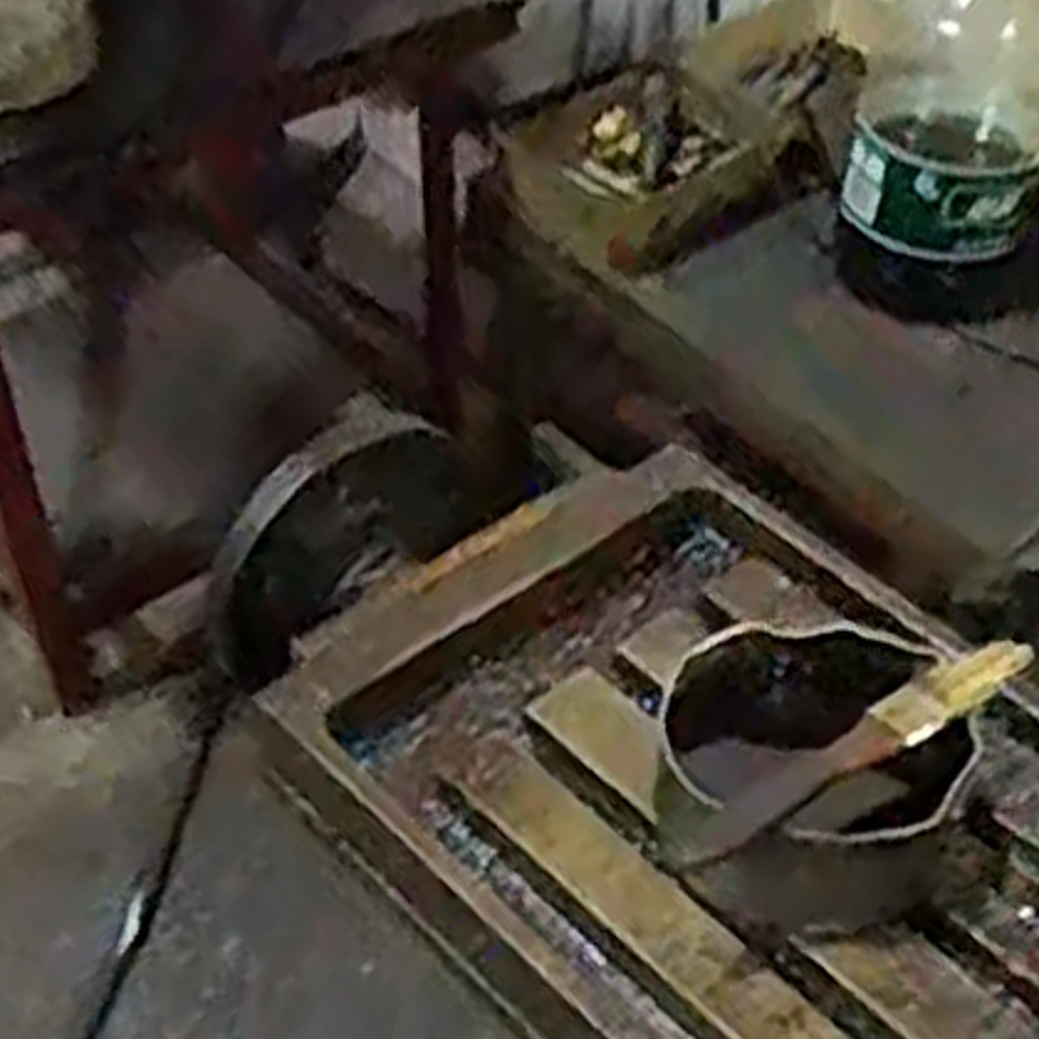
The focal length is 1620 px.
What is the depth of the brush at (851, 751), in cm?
55.0
